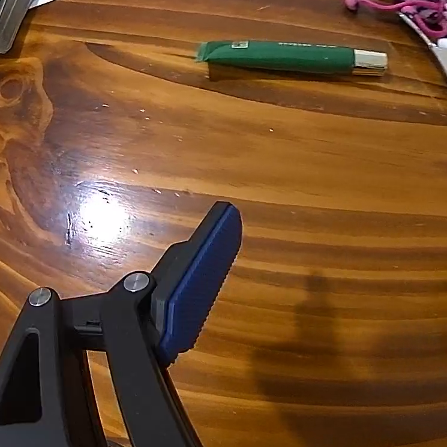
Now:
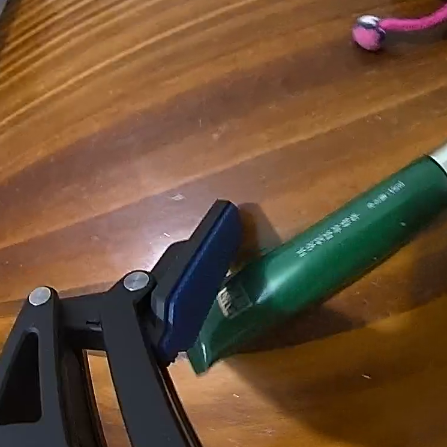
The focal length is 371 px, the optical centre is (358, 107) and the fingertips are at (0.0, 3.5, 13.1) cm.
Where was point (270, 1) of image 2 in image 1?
out of view
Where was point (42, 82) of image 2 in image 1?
out of view
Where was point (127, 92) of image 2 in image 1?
out of view
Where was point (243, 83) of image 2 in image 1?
out of view
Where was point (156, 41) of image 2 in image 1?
out of view
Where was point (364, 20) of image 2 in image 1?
out of view
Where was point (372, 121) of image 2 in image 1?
[333, 34]
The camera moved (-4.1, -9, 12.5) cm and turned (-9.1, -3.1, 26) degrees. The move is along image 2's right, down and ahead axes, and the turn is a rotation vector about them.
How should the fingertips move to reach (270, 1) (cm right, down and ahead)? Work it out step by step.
Same point in image 1: out of view, so can't triangulate
Depth ≈ 15.9 cm
Right of the camera ≈ -4.0 cm
Down from the camera ≈ -4.8 cm
Offset = (right, down, depth) − fingertips = (-4.0, -4.8, 15.9) − (0.0, 3.5, 13.1) = (-4.0, -8.3, 2.8) cm
Between the fingers? no
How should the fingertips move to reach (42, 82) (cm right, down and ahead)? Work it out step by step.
Same point in image 1: out of view, so can't triangulate
Depth ≈ 14.2 cm
Right of the camera ≈ -16.6 cm
Down from the camera ≈ -1.3 cm
Offset = (right, down, depth) − fingertips = (-16.6, -1.3, 14.2) − (0.0, 3.5, 13.1) = (-16.6, -4.8, 1.1) cm
Between the fingers? no
